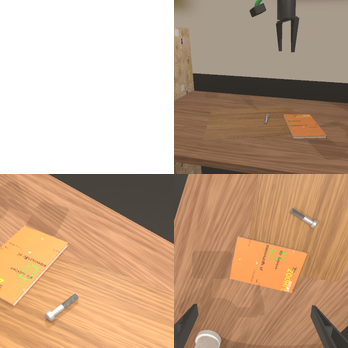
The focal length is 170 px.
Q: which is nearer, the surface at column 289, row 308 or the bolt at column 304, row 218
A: bolt at column 304, row 218
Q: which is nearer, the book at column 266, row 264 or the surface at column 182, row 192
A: book at column 266, row 264
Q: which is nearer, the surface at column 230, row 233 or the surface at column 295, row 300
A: surface at column 230, row 233
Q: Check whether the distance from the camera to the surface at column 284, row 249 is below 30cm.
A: no
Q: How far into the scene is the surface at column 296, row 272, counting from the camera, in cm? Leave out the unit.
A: 47.6
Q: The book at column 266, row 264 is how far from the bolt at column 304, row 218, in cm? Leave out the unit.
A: 15.5
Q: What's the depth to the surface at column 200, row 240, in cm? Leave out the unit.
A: 45.3
